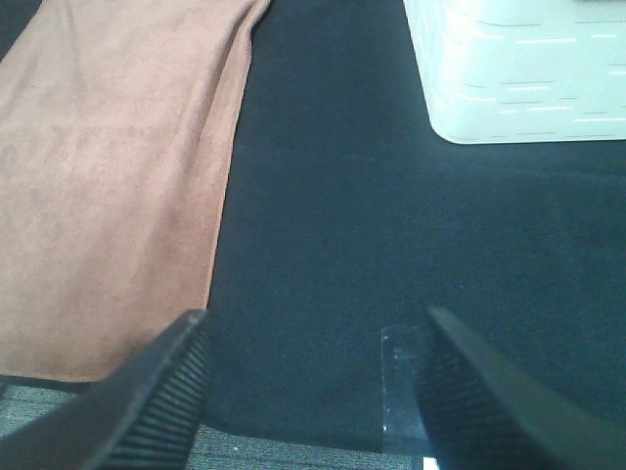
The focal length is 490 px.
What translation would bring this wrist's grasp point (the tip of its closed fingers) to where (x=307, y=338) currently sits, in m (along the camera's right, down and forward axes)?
(-0.004, 0.055, 0.232)

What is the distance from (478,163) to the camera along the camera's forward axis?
44.4 centimetres

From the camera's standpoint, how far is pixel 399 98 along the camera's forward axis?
1.624ft

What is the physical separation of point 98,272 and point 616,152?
465 mm

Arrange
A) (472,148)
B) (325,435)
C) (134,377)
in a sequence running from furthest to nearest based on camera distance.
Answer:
(472,148) → (325,435) → (134,377)

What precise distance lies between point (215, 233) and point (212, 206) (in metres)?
0.03

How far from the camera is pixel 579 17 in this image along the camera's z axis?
327 mm

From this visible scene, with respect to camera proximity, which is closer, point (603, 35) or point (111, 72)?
point (603, 35)

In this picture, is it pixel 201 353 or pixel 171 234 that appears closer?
pixel 201 353

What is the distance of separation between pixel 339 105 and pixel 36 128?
306 millimetres

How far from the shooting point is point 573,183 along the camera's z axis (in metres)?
0.43

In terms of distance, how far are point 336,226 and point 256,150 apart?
0.365 feet

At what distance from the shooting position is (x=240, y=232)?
1.321ft

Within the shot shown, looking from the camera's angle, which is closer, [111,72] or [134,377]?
[134,377]

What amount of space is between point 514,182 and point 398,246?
0.409 feet

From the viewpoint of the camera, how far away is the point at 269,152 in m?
0.45

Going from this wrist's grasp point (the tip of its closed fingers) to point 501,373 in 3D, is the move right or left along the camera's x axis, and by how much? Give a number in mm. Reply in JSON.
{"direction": "right", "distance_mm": 33}

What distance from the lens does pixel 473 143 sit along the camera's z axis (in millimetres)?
453

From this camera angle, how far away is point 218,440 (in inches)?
13.24

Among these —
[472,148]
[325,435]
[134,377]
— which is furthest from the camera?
[472,148]

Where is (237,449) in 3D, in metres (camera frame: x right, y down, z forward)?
(-0.051, 0.156, 0.333)

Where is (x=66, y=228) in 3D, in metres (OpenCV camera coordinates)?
(-0.215, 0.009, 0.430)

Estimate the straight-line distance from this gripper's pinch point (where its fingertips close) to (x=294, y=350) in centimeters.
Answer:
23.6

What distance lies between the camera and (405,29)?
560mm

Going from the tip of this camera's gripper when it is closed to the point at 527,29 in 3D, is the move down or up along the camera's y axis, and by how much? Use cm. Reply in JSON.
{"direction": "up", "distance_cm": 15.9}

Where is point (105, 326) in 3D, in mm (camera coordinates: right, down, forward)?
(-159, 83, 377)

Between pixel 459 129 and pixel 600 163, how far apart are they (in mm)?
129
